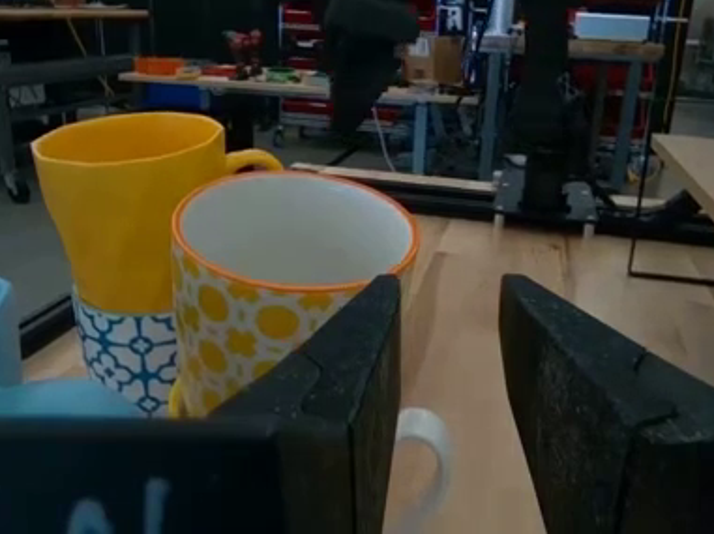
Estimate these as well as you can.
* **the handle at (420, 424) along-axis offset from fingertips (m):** 0.101
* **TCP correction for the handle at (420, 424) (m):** left by 0.004, then down by 0.110
